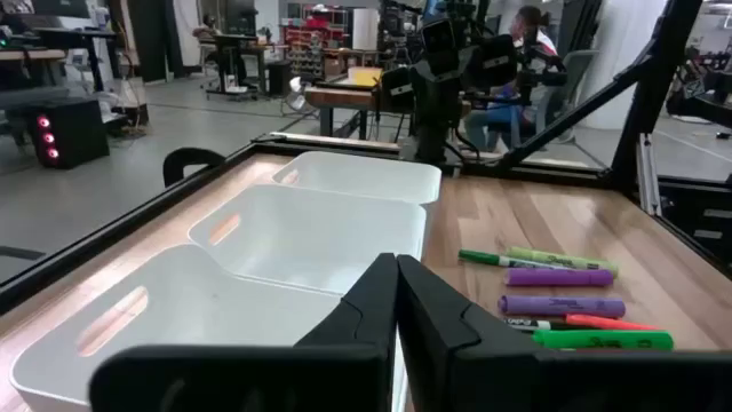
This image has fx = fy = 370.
Q1. how far forward along the gripper's axis is the red marker located at (575, 319) relative to the finger tips
Report lengths in m. Round it.
A1. 0.19 m

Q2. Which gripper-frame move puts the fingers right at the purple marker located at (515, 304) in m? Round it.
A2. 0.13 m right, 0.15 m down, 0.20 m forward

Q3. Still short of the teal marker located at (469, 255) after the jaws advance 0.23 m straight ahead? Return a boolean.
A3. True

Q4. Does the red marker located at (575, 319) lie on the left-hand or right-hand side of the gripper?
A4. Right

Q5. What 3D move, in the hand's own frame, puts the fingertips on the green marker located at (555, 339) in m? Round it.
A5. 0.15 m right, 0.16 m down, 0.16 m forward

Q6. Looking down from my wrist, is the teal marker located at (469, 255) off to my left? Return a boolean.
A6. False

Q7. Vertically, in the gripper's view, how far is the red marker located at (575, 319) from the jaws' center line in m? Round it.
A7. 0.16 m down

